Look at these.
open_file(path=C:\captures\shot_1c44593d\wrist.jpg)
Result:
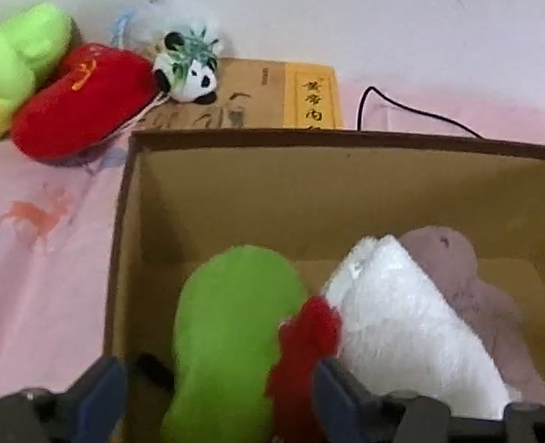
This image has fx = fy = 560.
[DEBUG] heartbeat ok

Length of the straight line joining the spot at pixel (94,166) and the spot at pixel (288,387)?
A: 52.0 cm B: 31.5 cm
B
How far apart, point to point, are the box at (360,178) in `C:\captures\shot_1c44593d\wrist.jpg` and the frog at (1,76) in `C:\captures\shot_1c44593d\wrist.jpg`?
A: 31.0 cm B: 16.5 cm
A
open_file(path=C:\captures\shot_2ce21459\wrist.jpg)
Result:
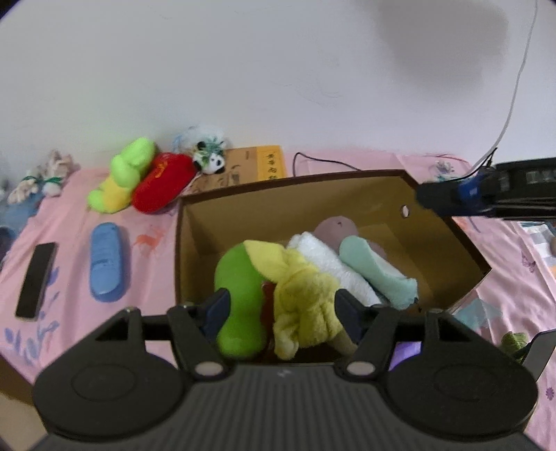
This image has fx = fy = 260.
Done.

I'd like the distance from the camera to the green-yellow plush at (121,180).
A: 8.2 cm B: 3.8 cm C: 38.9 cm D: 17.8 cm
C
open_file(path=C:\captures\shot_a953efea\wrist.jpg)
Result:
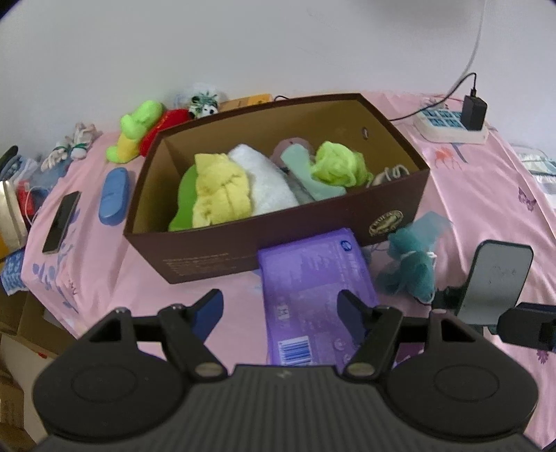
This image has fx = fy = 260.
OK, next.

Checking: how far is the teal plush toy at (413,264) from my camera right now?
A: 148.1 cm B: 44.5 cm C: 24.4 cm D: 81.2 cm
C
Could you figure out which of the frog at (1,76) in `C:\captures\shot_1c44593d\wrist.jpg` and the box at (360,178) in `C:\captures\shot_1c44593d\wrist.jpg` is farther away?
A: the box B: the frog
B
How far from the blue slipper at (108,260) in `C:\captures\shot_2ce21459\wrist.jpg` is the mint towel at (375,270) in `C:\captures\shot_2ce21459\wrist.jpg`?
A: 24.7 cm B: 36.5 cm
B
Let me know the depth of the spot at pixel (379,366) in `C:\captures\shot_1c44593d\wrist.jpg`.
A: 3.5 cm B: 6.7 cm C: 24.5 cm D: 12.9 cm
C
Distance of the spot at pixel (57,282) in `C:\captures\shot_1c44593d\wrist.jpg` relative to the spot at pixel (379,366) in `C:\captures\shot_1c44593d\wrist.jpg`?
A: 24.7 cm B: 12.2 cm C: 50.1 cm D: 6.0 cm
A
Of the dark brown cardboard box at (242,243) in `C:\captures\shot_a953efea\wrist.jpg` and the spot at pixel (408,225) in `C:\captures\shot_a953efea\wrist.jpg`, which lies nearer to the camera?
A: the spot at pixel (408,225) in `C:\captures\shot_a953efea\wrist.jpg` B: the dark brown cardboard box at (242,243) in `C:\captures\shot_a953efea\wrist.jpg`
B
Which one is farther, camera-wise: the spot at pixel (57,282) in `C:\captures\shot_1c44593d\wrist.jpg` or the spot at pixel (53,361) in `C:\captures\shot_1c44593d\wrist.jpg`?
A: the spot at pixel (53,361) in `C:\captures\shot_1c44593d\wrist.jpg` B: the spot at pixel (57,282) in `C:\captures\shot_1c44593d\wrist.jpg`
B
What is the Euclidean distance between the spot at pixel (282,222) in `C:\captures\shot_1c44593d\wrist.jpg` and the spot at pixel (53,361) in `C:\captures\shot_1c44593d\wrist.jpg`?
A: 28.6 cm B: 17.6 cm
B
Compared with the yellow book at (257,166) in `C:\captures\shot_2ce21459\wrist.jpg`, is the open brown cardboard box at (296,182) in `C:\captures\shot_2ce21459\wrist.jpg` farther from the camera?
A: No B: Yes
A
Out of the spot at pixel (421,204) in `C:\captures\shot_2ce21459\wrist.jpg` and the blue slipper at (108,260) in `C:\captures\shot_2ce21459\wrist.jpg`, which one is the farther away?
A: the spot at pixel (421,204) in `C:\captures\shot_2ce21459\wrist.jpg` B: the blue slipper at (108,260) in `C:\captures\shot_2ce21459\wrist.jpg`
B
